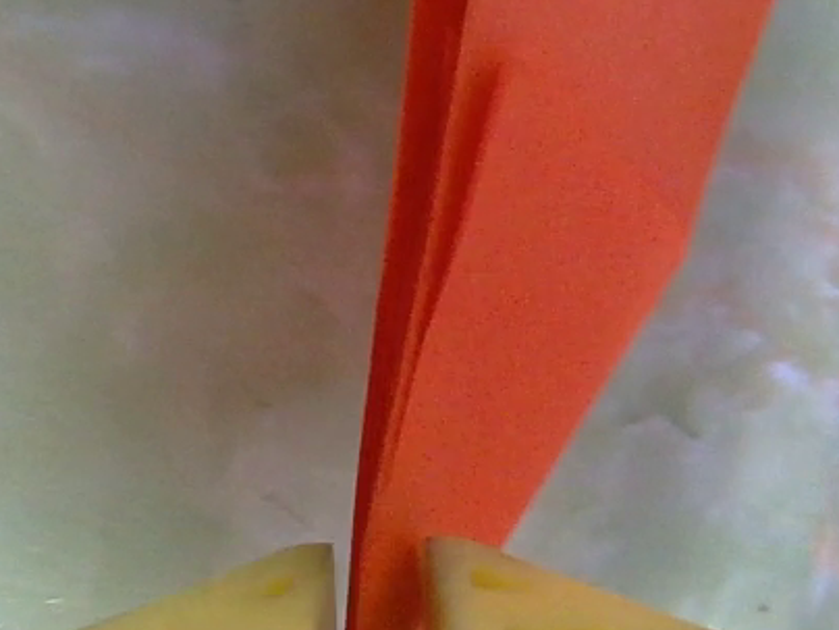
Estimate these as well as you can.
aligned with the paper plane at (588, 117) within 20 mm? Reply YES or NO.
NO
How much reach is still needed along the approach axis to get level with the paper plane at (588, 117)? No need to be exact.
Roughly 0.08 m
